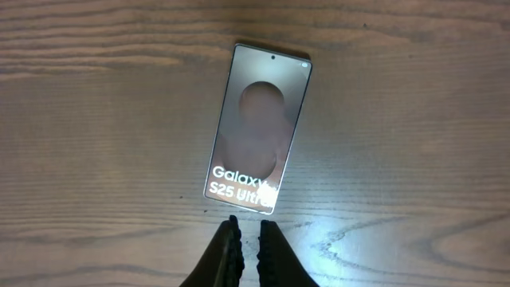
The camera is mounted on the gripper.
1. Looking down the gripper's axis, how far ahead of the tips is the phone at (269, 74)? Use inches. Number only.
7.2
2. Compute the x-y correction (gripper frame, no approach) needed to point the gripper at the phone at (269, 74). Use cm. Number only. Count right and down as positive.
+1.3, -2.3
